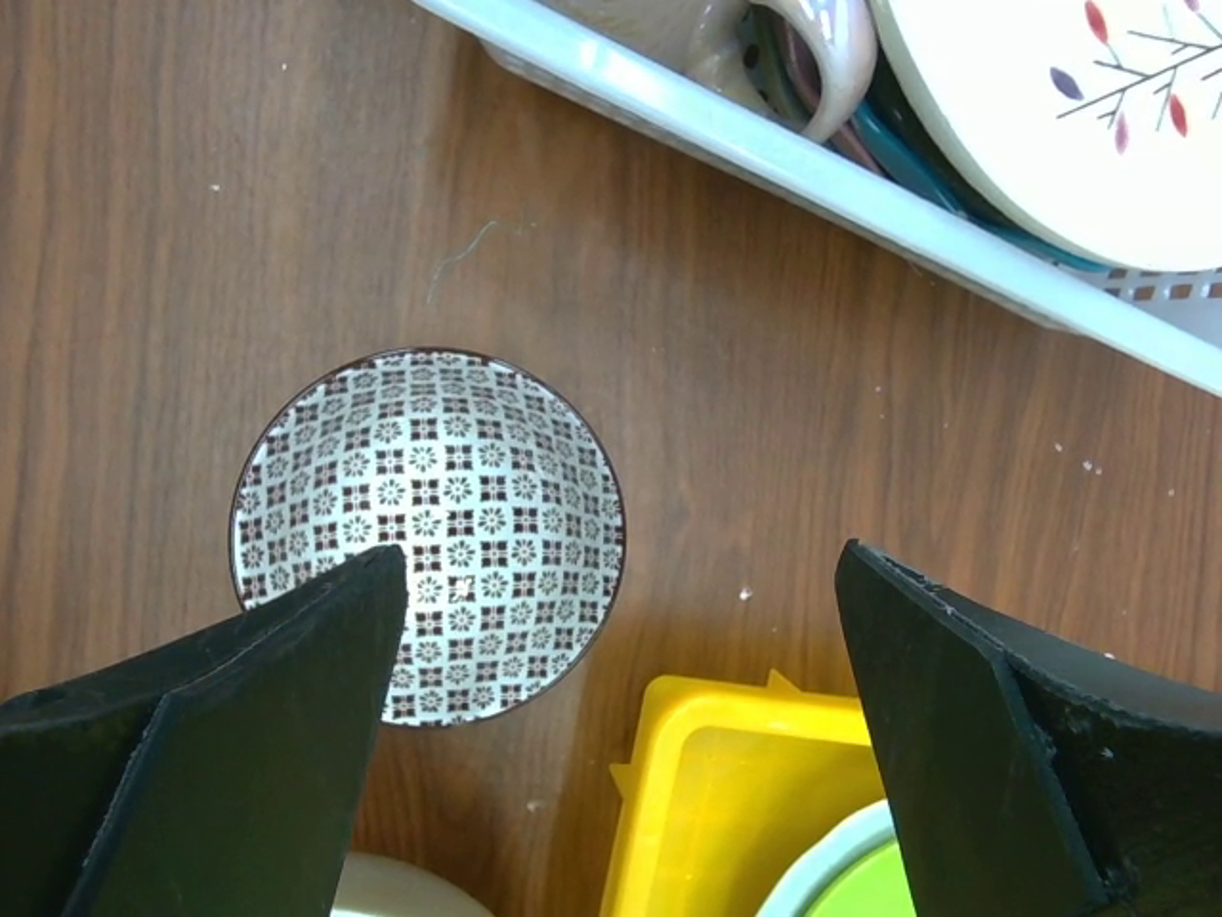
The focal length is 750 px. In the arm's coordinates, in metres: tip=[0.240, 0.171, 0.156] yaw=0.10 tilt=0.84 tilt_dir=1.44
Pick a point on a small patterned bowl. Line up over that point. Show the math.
Small patterned bowl: at (440, 453)
Going straight down, the gripper lands at: (538, 498)
Gap right in the image ~ -0.035 m
Gap up in the image ~ 0.017 m
Image right, in the arm's axes = (cos(yaw), sin(yaw)) = (cos(0.10), sin(0.10)) = (0.995, 0.100)
Image up, in the arm's axes = (-sin(yaw), cos(yaw)) = (-0.100, 0.995)
Move = gap right * image right + gap up * image up = -0.035 * (0.995, 0.100) + 0.017 * (-0.100, 0.995) = (-0.037, 0.013) m
Goal = tip + move = (0.240, 0.171) + (-0.037, 0.013) = (0.203, 0.184) m
Length of the move = sqrt((-0.037)**2 + 0.013**2) = 0.039 m
Lined up already (within 0.02 m)? 0.039 >= 0.02, so no
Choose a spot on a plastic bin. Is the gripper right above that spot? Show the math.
Plastic bin: at (745, 772)
Going straight down, the gripper lands at: (538, 498)
Gap right in the image ~ 0.088 m
Gap up in the image ~ -0.120 m
Image right, in the arm's axes = (cos(yaw), sin(yaw)) = (cos(0.10), sin(0.10)) = (0.995, 0.100)
Image up, in the arm's axes = (-sin(yaw), cos(yaw)) = (-0.100, 0.995)
Move = gap right * image right + gap up * image up = 0.088 * (0.995, 0.100) + (-0.120) * (-0.100, 0.995) = (0.100, -0.111) m
Goal = tip + move = (0.240, 0.171) + (0.100, -0.111) = (0.340, 0.060) m
Length of the move = sqrt(0.100**2 + (-0.111)**2) = 0.149 m
Lined up (within 0.02 m)? 0.149 >= 0.02, so no
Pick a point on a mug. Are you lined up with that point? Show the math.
Mug: at (690, 37)
Going straight down, the gripper lands at: (538, 498)
Gap right in the image ~ 0.043 m
Gap up in the image ~ 0.147 m
Image right, in the arm's axes = (cos(yaw), sin(yaw)) = (cos(0.10), sin(0.10)) = (0.995, 0.100)
Image up, in the arm's axes = (-sin(yaw), cos(yaw)) = (-0.100, 0.995)
Move = gap right * image right + gap up * image up = 0.043 * (0.995, 0.100) + 0.147 * (-0.100, 0.995) = (0.028, 0.151) m
Goal = tip + move = (0.240, 0.171) + (0.028, 0.151) = (0.268, 0.322) m
Length of the move = sqrt(0.028**2 + 0.151**2) = 0.154 m
Lined up (within 0.02 m)? 0.154 >= 0.02, so no
